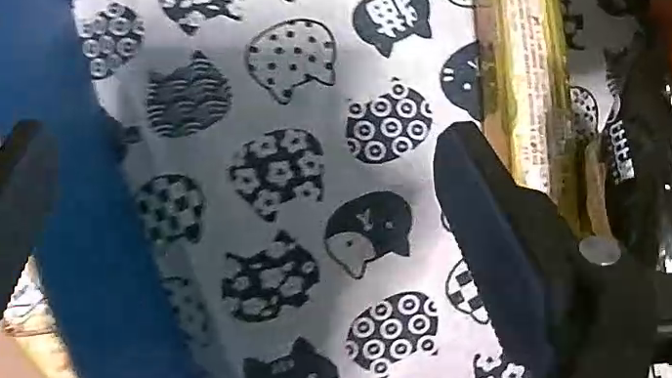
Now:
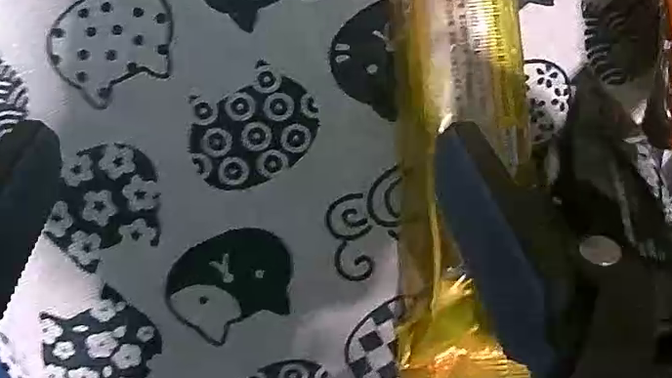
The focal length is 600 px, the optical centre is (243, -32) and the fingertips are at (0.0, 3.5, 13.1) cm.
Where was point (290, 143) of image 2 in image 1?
[414, 133]
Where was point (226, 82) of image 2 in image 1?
[371, 90]
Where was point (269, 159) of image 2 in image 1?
[399, 143]
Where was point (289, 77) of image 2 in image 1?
[413, 89]
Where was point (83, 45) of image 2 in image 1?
[272, 59]
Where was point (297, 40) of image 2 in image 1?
[419, 65]
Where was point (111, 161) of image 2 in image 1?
[290, 140]
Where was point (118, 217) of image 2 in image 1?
[294, 180]
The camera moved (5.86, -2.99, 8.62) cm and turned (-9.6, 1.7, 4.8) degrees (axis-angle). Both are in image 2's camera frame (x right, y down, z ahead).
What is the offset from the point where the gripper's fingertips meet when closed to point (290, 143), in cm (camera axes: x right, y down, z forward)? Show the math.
Match in image 1: (414, 133)
Lens distortion: small
Without the rotation = (414, 133) rotated by (9.6, -1.7, -4.8) degrees = (399, 14)
Disparity in y = 14 - 143 = -129 px
Pixels from centre = 14 - (-32) = 46 px
Depth = (focal length * move down - pixels from centre * move ahead) / disparity = (600 * (-2.99) - 46 * 8.62) / (-129) = (-1794 - 396.52) / (-129) = -2190.52 / (-129) = 17.0 cm
Right of the camera ≈ 1.4 cm
Down from the camera ≈ 5.1 cm
From the fingertips = (right, down, depth) - fingertips = (1.4, 5.1, 17.0) - (0.0, 3.5, 13.1) = (1.4, 1.6, 3.9) cm
Between the fingers? no
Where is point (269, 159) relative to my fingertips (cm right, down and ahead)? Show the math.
Match in image 1: (399, 143)
Lens distortion: small
Without the rotation = (399, 143) rotated by (9.6, -1.7, -4.8) degrees = (385, 25)
Disparity in y = 25 - 159 = -134 px
Pixels from centre = 25 - (-32) = 57 px
Depth = (focal length * move down - pixels from centre * move ahead) / disparity = (600 * (-2.99) - 57 * 8.62) / (-134) = (-1794 - 491.34) / (-134) = -2285.34 / (-134) = 17.1 cm
Right of the camera ≈ 0.7 cm
Down from the camera ≈ 5.6 cm
From the fingertips = (right, down, depth) - fingertips = (0.7, 5.6, 17.1) - (0.0, 3.5, 13.1) = (0.7, 2.1, 4.0) cm
Between the fingers? no
